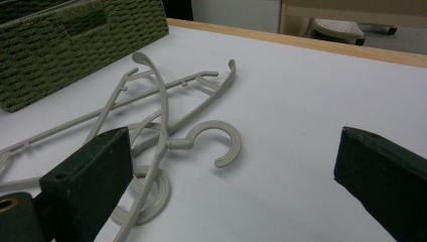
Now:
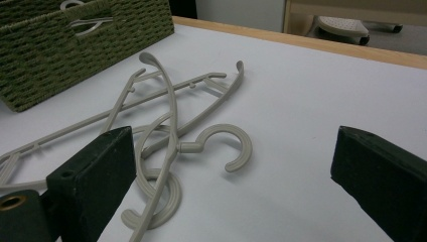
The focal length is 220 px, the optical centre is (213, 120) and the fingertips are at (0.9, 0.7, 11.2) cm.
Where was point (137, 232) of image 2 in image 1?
[124, 228]
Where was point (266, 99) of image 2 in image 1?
[258, 96]
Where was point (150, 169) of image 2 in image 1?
[140, 166]
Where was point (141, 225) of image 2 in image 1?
[128, 220]
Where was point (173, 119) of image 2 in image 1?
[164, 117]
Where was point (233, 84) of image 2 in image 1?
[224, 82]
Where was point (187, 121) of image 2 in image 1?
[178, 119]
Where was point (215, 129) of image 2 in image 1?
[205, 126]
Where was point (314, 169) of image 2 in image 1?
[308, 167]
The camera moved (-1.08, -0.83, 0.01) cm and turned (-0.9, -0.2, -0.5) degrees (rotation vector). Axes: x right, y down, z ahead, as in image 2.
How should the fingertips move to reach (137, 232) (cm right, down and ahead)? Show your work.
In image 1: (124, 228)
Lens distortion: small, but the shift is too small to rely on once the turn is undone
Depth ≈ 19.5 cm
Right of the camera = (x − centre x) × depth ÷ focal length = (137 − 213) × 19.5 ÷ 220 = -6.7 cm
Down from the camera = (y − centre y) × depth ÷ focal length = (232 − 120) × 19.5 ÷ 220 = 9.9 cm
From the fingertips = (right, down, depth) − fingertips = (-6.7, 9.9, 19.5) − (0.9, 0.7, 11.2) = (-7.6, 9.2, 8.3) cm
Between the fingers? no
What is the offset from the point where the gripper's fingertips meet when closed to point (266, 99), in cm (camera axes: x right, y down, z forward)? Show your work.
In image 1: (258, 96)
Lens distortion: small
With the camera's turn undone = (258, 96) rotated by (0.9, 0.2, 0.5) degrees = (259, 93)
Parallax in x = 259 − 266 = -7 px, too small to triangulate
Depth ≈ 32.1 cm
Right of the camera = (x − centre x) × depth ÷ focal length = (266 − 213) × 32.1 ÷ 220 = 7.7 cm
Down from the camera = (y − centre y) × depth ÷ focal length = (99 − 120) × 32.1 ÷ 220 = -3.1 cm
From the fingertips = (right, down, depth) − fingertips = (7.7, -3.1, 32.1) − (0.9, 0.7, 11.2) = (6.8, -3.8, 20.9) cm
Between the fingers? no
